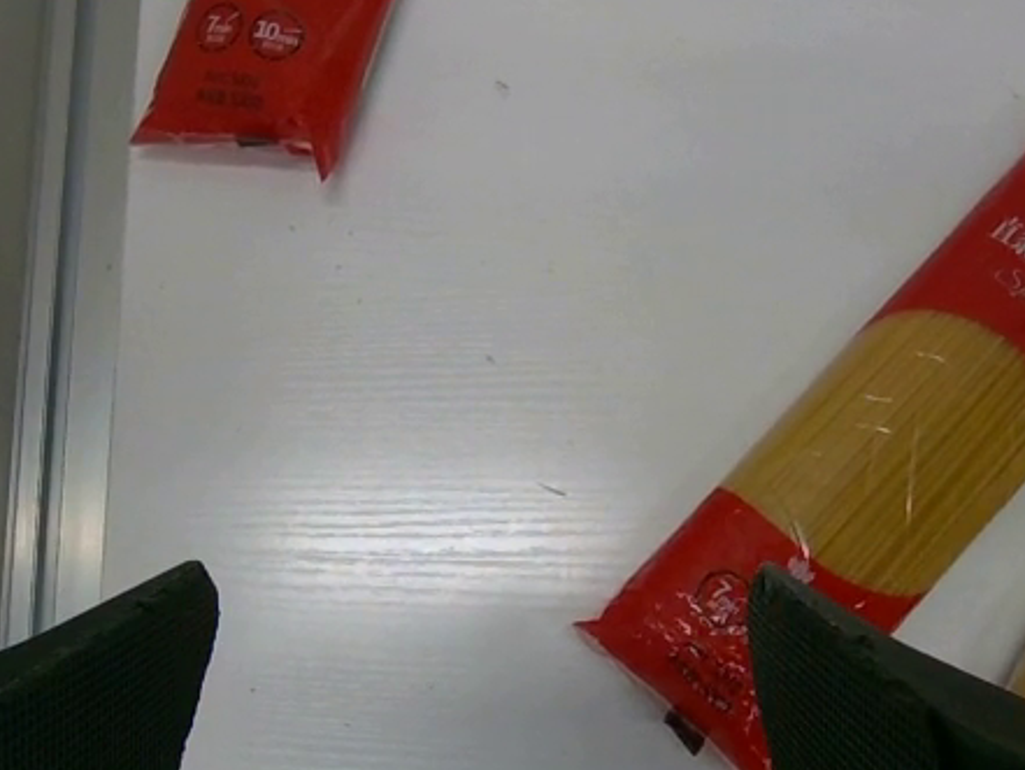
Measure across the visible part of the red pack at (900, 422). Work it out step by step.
True size ≈ 8.2 cm
Opposite edges: (832, 363), (1001, 509)
Size in pixels = √((1001 - 832)² + (509 - 363)²) = 223 px
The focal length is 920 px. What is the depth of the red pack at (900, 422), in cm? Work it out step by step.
Depth = focal length · true size / size in pixels = 920 · 8.2 / 223 = 33.8 cm
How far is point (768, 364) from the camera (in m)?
0.361
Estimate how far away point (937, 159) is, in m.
0.372
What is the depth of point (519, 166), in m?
0.372
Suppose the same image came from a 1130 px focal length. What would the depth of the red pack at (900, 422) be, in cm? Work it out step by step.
Depth = focal length · true size / size in pixels = 1130 · 8.2 / 223 = 41.6 cm
